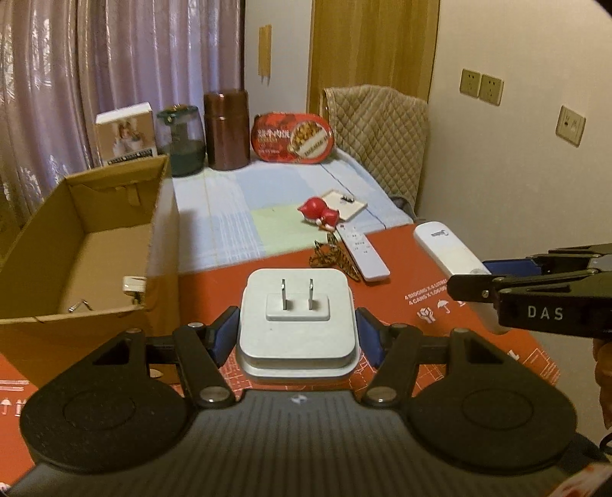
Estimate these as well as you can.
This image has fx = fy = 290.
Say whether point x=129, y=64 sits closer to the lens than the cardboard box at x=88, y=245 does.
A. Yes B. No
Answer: B
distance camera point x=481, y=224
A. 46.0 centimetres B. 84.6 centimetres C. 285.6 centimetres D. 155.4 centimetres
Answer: B
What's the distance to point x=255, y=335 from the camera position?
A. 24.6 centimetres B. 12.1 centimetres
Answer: B
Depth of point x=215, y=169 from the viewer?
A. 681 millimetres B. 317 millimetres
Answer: A
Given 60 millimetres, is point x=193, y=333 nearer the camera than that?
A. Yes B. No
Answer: B
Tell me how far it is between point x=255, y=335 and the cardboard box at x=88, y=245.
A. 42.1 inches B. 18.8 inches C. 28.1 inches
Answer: B
